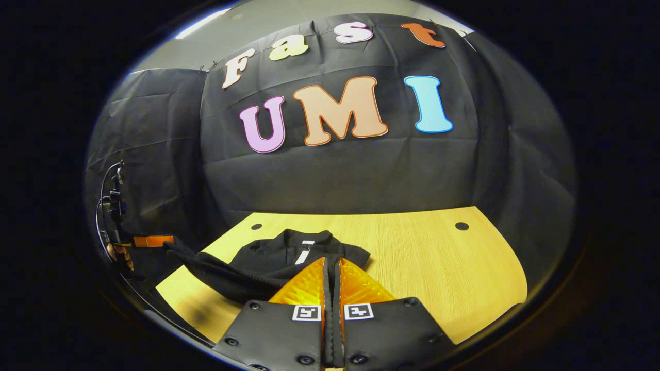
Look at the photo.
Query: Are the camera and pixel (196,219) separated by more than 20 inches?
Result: yes
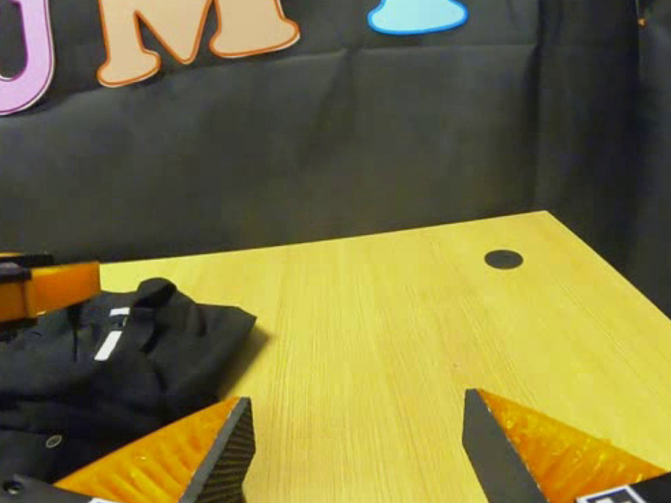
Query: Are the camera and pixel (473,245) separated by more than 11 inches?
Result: yes
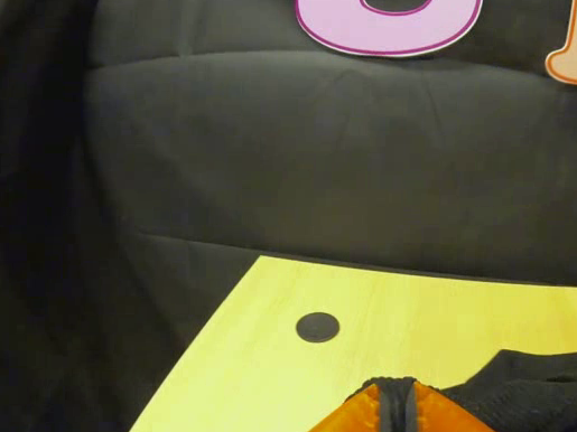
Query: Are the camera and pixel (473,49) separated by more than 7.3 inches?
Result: yes
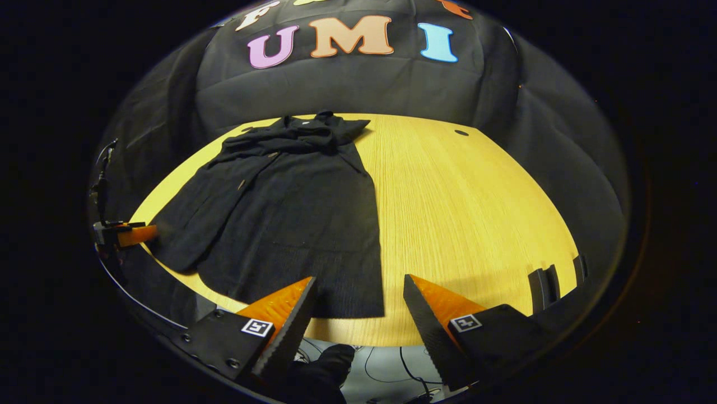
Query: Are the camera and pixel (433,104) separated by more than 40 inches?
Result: no
